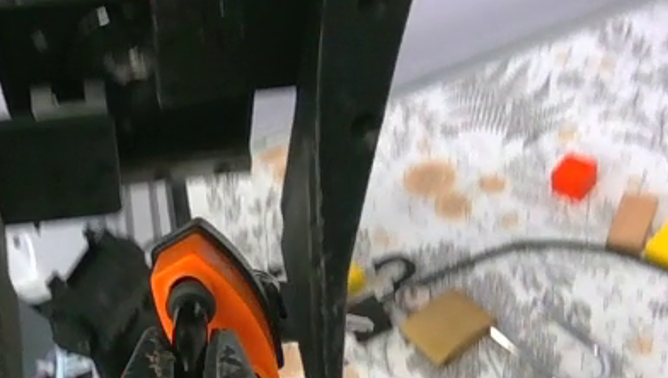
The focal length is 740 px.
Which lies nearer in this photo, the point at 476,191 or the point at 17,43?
the point at 17,43

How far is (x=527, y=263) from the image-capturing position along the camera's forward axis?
0.612 m

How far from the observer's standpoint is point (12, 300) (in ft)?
0.641

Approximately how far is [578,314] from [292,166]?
0.419 m

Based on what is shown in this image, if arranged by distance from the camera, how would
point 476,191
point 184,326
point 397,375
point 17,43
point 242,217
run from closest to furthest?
point 184,326, point 17,43, point 397,375, point 476,191, point 242,217

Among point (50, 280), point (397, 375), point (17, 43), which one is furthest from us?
point (397, 375)

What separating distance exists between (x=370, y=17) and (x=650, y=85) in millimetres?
599

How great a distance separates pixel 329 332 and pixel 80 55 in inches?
4.03

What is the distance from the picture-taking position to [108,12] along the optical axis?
192mm

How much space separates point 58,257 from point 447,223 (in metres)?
0.329

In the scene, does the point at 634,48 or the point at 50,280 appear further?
the point at 634,48

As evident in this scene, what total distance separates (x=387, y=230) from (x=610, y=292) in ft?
0.600

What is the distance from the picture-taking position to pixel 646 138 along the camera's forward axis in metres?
0.674

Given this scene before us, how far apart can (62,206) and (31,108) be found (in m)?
0.036

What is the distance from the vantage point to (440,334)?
0.563 metres

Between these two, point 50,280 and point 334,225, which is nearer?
point 334,225

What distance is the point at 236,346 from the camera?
127 millimetres

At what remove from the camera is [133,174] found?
0.762ft

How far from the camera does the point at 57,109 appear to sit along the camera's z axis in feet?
0.649

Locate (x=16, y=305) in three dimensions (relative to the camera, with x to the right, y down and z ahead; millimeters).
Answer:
(-91, 33, 198)

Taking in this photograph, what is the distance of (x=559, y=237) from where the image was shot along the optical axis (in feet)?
2.040

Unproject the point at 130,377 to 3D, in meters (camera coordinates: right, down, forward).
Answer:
(-0.030, 0.028, 0.106)

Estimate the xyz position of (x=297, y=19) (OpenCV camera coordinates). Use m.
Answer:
(-0.010, -0.043, 0.193)
